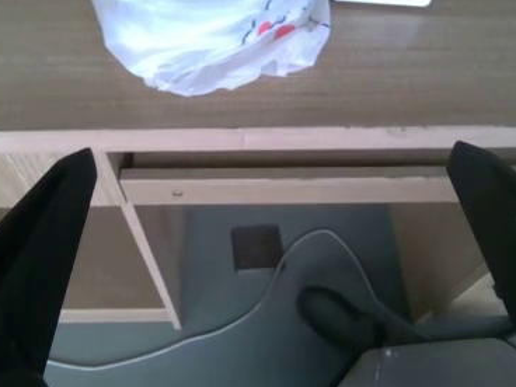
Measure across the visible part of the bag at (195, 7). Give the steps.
Actual size ~ 17.9 cm
Opposite edges: (94, 7), (328, 7)
Apparent size = 328 - 94 = 234 px
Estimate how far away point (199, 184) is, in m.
0.437
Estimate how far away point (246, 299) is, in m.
0.931
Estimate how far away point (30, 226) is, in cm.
9.5
